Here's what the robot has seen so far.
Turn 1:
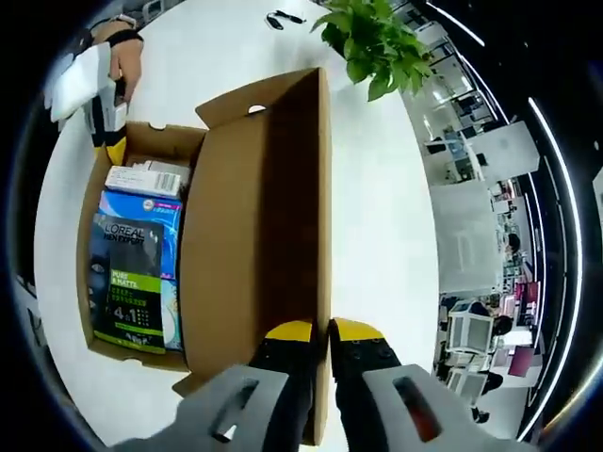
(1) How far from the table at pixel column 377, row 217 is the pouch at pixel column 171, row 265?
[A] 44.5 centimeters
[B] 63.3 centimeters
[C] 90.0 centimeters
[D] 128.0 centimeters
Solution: A
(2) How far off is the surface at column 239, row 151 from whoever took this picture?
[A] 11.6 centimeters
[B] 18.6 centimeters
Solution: B
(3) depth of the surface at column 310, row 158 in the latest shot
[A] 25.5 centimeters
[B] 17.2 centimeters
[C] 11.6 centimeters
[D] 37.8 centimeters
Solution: B
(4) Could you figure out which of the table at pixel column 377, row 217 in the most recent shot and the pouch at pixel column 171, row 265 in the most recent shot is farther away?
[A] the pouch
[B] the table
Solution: B
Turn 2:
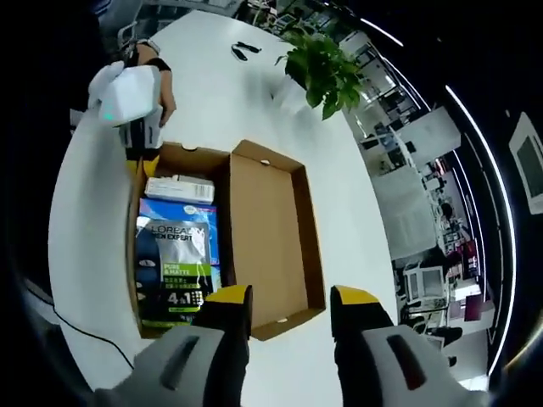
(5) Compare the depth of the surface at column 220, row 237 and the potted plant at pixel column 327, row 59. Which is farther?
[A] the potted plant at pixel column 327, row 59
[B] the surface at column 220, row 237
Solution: A
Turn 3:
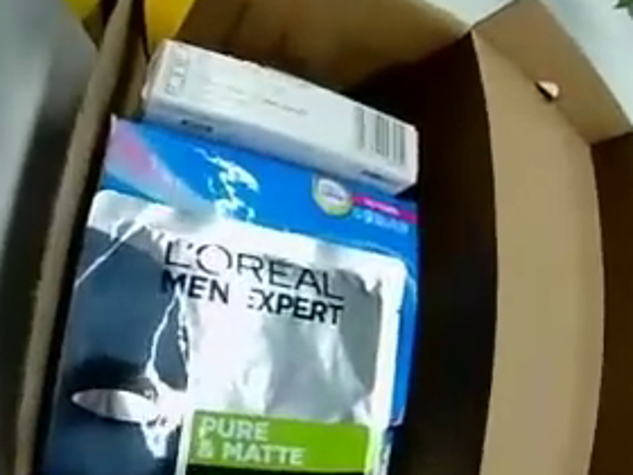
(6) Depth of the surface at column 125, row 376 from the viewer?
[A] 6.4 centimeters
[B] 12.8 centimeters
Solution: B
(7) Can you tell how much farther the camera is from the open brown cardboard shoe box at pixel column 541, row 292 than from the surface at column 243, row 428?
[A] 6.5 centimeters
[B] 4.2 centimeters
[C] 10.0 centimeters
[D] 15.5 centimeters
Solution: A
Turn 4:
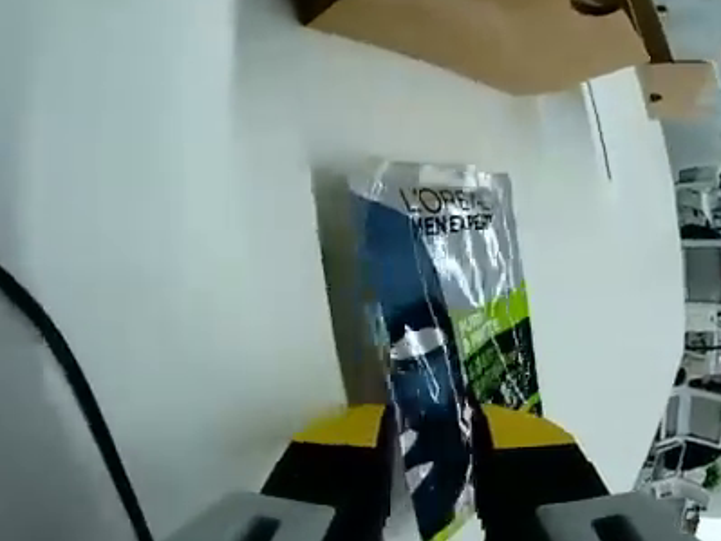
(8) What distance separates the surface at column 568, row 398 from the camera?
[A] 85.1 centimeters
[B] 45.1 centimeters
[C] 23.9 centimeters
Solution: C
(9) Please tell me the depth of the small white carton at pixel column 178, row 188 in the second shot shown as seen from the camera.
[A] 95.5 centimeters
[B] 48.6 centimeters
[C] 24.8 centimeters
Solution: C
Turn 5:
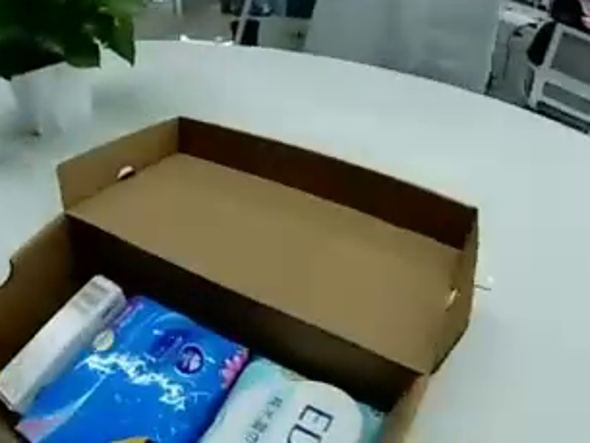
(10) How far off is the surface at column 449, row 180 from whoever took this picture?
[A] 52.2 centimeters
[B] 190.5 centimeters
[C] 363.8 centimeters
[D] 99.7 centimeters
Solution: A
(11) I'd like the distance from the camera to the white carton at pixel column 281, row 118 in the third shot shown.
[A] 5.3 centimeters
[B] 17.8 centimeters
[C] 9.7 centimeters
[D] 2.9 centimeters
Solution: B
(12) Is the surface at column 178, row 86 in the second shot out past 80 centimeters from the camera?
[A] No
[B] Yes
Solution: A
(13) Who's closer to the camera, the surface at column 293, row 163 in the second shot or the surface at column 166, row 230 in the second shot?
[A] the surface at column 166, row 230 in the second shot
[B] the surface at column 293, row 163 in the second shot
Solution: A
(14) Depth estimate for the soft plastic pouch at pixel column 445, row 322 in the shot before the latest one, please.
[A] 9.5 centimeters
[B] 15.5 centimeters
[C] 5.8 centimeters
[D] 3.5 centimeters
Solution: B
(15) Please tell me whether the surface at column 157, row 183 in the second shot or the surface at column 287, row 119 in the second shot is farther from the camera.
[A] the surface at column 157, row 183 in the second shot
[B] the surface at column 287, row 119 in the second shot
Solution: B
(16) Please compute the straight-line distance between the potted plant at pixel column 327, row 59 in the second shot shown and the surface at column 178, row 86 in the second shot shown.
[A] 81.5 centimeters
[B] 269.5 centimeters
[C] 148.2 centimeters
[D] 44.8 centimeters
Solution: D
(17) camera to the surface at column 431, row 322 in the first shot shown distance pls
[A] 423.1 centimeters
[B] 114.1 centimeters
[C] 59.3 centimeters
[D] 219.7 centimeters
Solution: C
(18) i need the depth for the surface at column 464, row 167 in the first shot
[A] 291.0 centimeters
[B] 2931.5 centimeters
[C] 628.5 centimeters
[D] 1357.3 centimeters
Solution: A
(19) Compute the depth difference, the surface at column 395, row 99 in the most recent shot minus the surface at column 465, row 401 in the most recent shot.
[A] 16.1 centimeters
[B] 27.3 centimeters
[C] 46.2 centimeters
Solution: C
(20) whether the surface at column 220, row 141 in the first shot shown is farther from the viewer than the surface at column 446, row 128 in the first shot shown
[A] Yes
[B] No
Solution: B
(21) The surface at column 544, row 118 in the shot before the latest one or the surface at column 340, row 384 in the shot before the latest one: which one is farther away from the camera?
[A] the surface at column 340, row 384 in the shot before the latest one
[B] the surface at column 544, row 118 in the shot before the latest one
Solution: B
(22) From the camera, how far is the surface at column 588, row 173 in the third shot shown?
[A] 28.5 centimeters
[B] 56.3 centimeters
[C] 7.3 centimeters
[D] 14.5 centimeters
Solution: A
